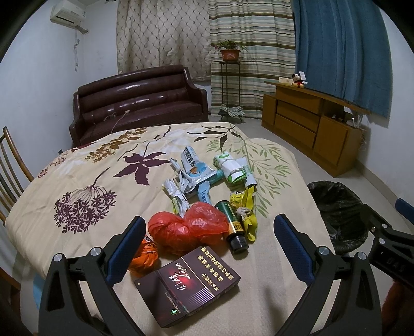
Let me know the depth of the red plastic bag at (186, 227). I need it in centimetres. Leave out the unit.
Answer: 15.8
Find out if the orange wad at (144, 257) is farther than 30 centimeters from the camera
Answer: No.
What depth does the camera see the floral cloth at (85, 181) at, in centimetres? Leave out the unit.
Answer: 28.4
Work out how far the dark red cigarette box at (187, 285) is from the camera's viewpoint. I need it in centimetres. Leave out the unit.
Answer: 11.8
Which has the larger distance to the camera, the brown leather sofa at (136, 100) or the green bottle at (233, 225)?
Answer: brown leather sofa
